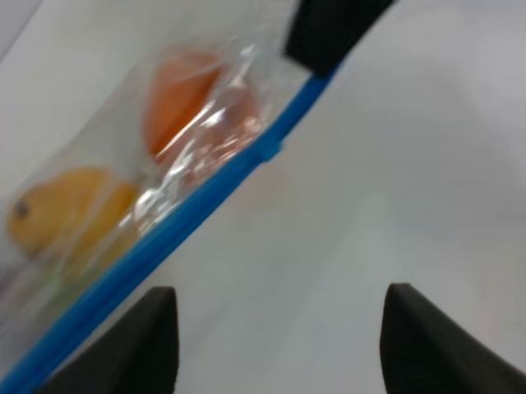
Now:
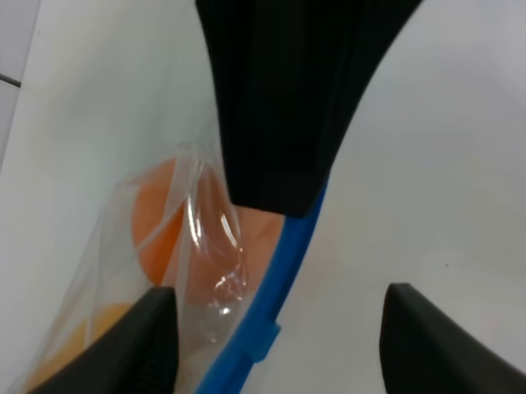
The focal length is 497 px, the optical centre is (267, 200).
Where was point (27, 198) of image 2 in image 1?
[57, 60]
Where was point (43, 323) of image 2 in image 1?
[40, 164]
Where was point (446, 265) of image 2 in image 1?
[395, 199]
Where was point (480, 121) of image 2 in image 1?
[451, 110]
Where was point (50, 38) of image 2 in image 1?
out of view
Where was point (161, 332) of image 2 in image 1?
on the gripper
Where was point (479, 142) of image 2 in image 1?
[446, 123]
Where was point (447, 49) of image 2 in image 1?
[445, 54]
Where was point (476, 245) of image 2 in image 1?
[420, 191]
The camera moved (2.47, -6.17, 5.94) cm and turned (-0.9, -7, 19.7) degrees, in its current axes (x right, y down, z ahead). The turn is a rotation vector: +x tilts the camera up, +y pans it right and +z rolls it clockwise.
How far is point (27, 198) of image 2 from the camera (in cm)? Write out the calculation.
Same point in image 1: (57, 60)
Lens distortion: small
Corrected for the turn = (57, 60) rotated by (0.9, 7, -19.7) degrees = (90, 124)
Disparity in y = 124 − 198 = -74 px
Pixels from centre = 124 − 200 = -76 px
Depth = (focal length × move down − pixels from centre × move ahead) ÷ disparity = (497 × (-6.17) − (-76) × 5.94) ÷ (-74) = (-3066.49 − (-451.44)) ÷ (-74) = -2615.05 ÷ (-74) = 35.3 cm
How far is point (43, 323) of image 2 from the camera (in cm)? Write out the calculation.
Same point in image 1: (40, 164)
Lens distortion: small
Corrected for the turn = (40, 164) rotated by (0.9, 7, -19.7) degrees = (109, 223)
Disparity in y = 223 − 323 = -100 px
Pixels from centre = 223 − 200 = 23 px
Depth = (focal length × move down − pixels from centre × move ahead) ÷ disparity = (497 × (-6.17) − 23 × 5.94) ÷ (-100) = (-3066.49 − 136.62) ÷ (-100) = -3203.11 ÷ (-100) = 32.0 cm
